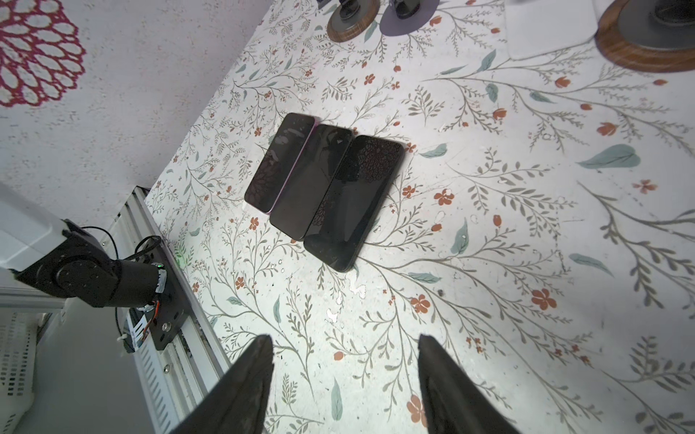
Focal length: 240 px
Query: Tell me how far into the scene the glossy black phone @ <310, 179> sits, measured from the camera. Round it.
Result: 32 cm
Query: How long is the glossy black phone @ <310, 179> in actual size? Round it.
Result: 15 cm
